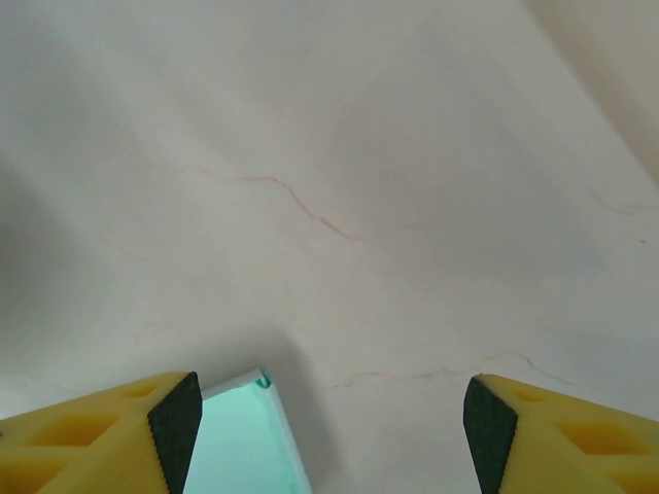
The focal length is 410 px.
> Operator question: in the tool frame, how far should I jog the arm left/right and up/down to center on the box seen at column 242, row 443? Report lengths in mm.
Move the gripper 59 mm left and 166 mm down.
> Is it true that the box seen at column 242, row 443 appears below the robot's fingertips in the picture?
Yes.
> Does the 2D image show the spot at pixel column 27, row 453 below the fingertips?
Yes.
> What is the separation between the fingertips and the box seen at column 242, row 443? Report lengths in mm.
The box seen at column 242, row 443 is 209 mm away.
